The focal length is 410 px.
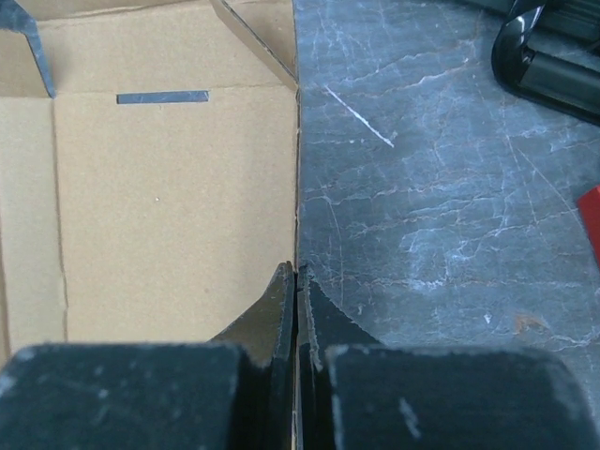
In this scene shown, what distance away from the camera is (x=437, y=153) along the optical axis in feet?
0.87

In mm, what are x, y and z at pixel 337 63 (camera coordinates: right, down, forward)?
(27, -119, 297)

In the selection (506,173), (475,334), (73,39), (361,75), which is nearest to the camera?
(73,39)

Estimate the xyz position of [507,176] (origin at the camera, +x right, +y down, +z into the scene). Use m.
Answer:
(0.132, -0.031, 0.257)

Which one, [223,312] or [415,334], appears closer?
[223,312]

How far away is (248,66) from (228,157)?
0.122ft

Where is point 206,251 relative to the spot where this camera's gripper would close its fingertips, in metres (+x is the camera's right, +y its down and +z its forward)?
(-0.039, -0.006, 0.026)

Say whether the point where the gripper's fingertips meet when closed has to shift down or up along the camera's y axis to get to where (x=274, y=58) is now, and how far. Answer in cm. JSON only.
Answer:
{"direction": "up", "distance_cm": 8.0}

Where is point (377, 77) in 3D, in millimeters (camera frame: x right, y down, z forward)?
(55, -106, 290)

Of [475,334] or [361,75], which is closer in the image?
[475,334]

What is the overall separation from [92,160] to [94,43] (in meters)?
0.05

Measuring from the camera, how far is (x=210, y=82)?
0.546 feet

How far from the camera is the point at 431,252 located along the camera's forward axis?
24.6cm

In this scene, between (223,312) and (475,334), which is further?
(475,334)

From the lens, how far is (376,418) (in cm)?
3.0

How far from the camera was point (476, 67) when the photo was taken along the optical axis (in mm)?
284

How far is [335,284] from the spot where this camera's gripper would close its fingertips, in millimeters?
101

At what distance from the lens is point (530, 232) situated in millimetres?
244

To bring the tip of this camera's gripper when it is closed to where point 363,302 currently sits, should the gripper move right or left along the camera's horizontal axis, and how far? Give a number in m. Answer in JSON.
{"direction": "right", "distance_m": 0.039}

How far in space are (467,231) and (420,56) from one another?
13.3 centimetres

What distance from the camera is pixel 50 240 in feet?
0.63

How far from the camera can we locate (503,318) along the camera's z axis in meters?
0.23

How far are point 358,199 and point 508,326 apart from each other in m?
0.12

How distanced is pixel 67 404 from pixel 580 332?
26.5cm

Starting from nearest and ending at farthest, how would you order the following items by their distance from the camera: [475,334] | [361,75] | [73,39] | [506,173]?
[73,39] < [475,334] < [506,173] < [361,75]

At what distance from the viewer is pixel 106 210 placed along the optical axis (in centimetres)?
18.5

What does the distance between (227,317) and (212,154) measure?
0.07 m
